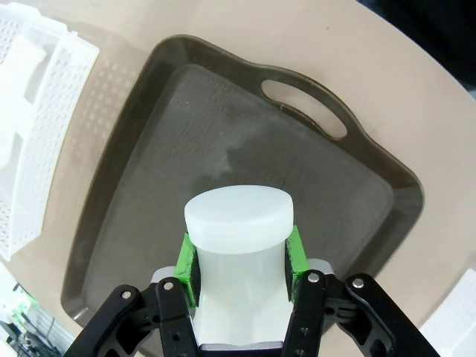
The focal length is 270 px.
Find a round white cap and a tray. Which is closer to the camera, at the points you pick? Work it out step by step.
Round white cap: pixel (232, 219), depth ~ 11.7 cm
Tray: pixel (198, 128), depth ~ 24.2 cm
Compare the depths: 11.7 < 24.2
Closer to the camera: round white cap
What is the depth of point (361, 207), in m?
0.235
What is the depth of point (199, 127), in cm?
24.2
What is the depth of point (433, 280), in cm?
24.1
